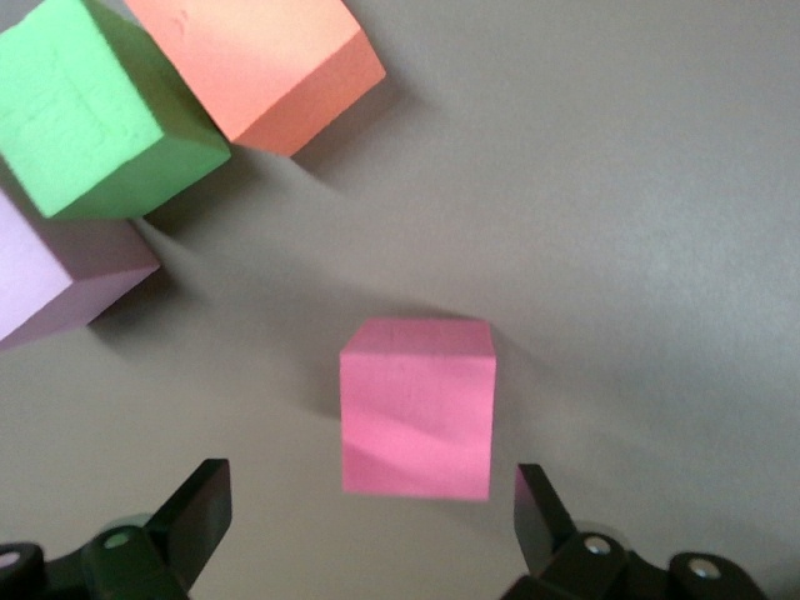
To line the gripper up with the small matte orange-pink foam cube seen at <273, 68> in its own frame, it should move 1 in to the left and 6 in up.
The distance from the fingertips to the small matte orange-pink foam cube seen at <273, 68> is 6 in.
